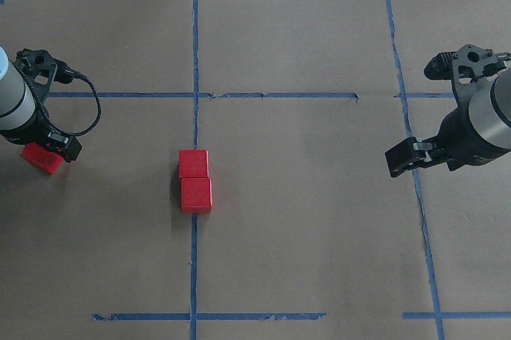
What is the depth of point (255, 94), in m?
0.899
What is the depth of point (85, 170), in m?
0.843
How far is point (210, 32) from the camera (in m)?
0.946
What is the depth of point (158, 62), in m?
0.927
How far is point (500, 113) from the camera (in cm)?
48.0
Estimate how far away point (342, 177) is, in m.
0.843
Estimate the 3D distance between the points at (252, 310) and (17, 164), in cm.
48.4
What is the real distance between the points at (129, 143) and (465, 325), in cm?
64.1
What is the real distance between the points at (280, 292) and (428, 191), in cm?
32.1
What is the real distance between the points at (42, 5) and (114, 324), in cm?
64.7
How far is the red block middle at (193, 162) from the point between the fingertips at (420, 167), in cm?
35.2
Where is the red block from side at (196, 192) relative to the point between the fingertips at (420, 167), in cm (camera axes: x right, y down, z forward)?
-33.1, 4.5, 8.8
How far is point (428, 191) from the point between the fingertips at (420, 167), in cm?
16.5
